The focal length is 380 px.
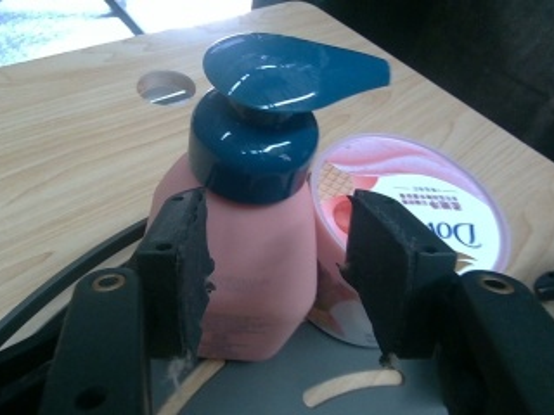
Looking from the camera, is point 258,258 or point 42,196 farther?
point 42,196

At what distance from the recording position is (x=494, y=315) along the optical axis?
6.4 cm

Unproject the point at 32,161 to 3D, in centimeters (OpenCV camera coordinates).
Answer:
(-16.5, -3.1, 23.9)

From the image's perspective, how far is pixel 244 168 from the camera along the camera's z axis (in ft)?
0.335

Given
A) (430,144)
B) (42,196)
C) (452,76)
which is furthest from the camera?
(452,76)

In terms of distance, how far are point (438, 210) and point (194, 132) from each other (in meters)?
0.130

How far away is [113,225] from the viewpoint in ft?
0.732

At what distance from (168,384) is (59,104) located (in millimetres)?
227

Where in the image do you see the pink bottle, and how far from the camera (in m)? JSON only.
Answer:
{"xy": [258, 251], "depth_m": 0.119}

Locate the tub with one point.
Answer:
(412, 203)

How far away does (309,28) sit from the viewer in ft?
1.421

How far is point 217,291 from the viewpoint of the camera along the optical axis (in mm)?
118

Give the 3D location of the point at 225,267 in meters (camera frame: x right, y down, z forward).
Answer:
(-0.016, 0.018, 0.115)

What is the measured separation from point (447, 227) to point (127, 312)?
15.7 cm

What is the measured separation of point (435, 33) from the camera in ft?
3.801

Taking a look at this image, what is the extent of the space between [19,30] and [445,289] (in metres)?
1.714

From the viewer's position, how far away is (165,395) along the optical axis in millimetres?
173

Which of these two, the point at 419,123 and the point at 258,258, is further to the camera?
the point at 419,123

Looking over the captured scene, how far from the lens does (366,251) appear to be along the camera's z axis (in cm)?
9.6
